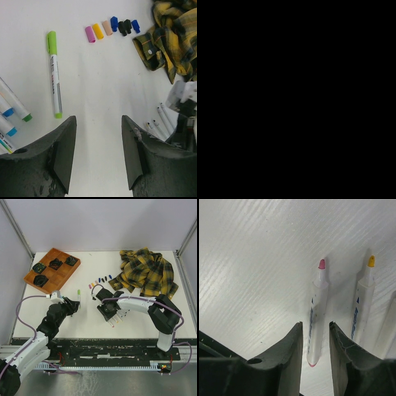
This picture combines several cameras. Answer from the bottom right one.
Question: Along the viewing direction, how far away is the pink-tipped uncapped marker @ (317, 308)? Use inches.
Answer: 5.7 in

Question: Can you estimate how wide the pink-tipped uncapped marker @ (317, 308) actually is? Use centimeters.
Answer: 1.2 cm

